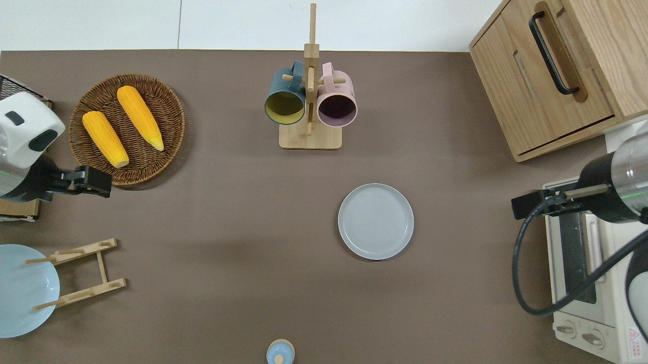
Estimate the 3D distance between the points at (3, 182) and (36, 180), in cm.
4.7
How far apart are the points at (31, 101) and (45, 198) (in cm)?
21.7
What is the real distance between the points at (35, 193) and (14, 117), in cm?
10.3
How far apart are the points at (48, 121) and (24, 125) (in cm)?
2.3
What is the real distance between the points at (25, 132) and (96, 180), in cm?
12.5
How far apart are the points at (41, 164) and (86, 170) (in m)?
0.054
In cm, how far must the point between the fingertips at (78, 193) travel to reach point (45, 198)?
4.4
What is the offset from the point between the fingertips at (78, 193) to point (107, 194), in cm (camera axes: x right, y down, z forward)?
5.0, 0.1, -0.6
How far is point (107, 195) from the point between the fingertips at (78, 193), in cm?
5.0
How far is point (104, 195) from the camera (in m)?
0.561
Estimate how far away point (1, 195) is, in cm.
41.5
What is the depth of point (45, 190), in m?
0.455
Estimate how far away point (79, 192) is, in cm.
51.0
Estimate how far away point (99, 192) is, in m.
0.536
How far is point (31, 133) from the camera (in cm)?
39.1
